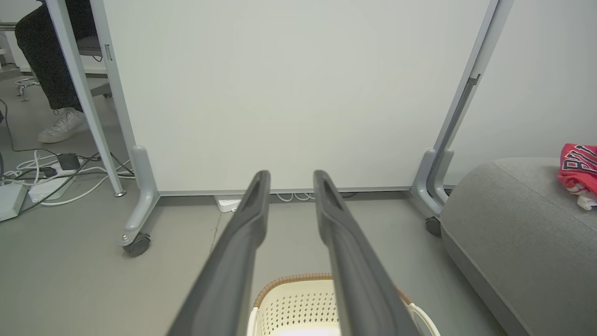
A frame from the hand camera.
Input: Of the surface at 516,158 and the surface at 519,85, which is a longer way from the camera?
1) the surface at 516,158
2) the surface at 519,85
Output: 2
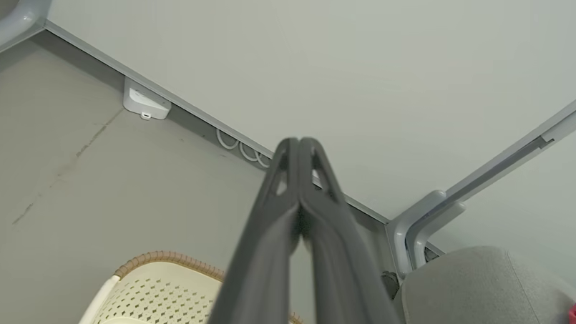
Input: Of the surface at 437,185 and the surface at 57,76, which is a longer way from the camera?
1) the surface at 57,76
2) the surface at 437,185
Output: 2
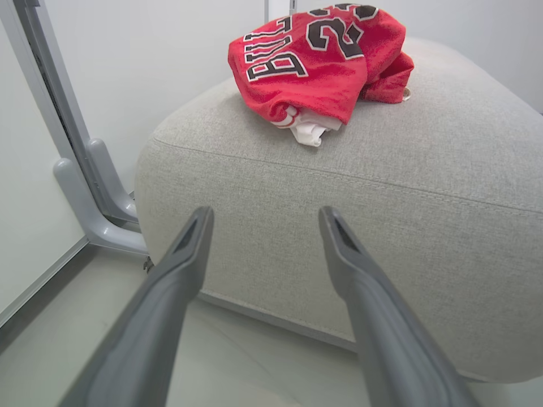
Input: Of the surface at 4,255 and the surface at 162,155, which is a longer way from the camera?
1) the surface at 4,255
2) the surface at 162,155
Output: 1
